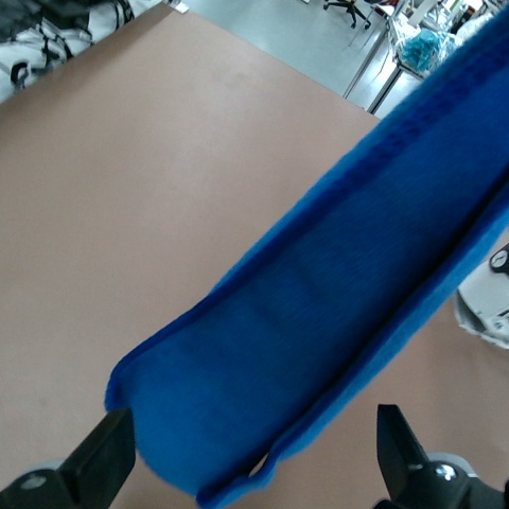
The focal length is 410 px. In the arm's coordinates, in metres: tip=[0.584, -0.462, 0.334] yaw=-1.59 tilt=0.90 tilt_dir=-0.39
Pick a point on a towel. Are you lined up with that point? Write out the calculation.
Towel: pixel (233, 387)
Where the gripper would land if lowered vertically: (257, 414)
Error right in the image ≈ -0.011 m
Error up in the image ≈ 0.008 m
Image right, in the arm's axes = (cos(yaw), sin(yaw)) = (cos(-1.59), sin(-1.59)) = (-0.019, -1.000)
Image up, in the arm's axes = (-sin(yaw), cos(yaw)) = (1.000, -0.019)
Move = error right · image right + error up · image up = -0.011 · (-0.019, -1.000) + 0.008 · (1.000, -0.019) = (0.008, 0.011) m
Goal = tip + move = (0.584, -0.462) + (0.008, 0.011) = (0.592, -0.451) m
Length of the move = √(0.008² + 0.011²) = 0.014 m
Lined up (within 0.02 m)? 0.014 < 0.02, so yes
